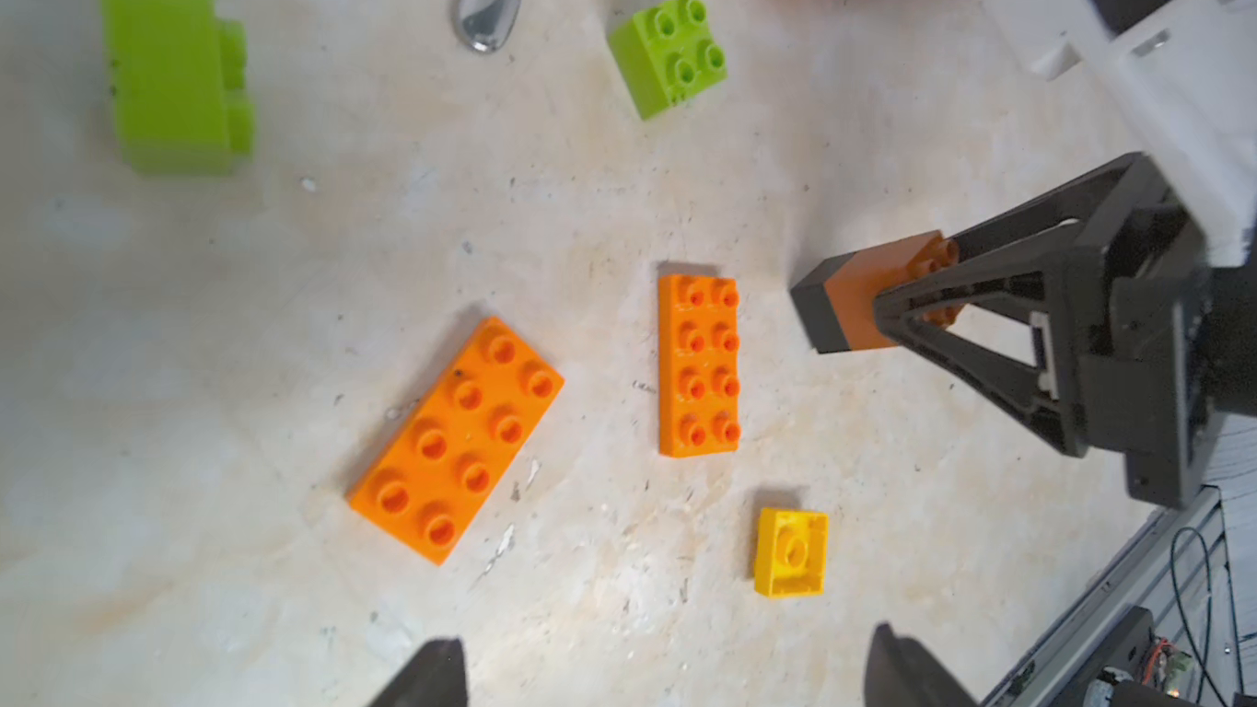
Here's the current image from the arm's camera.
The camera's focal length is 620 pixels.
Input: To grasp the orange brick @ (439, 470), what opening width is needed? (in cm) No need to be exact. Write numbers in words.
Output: Three centimetres
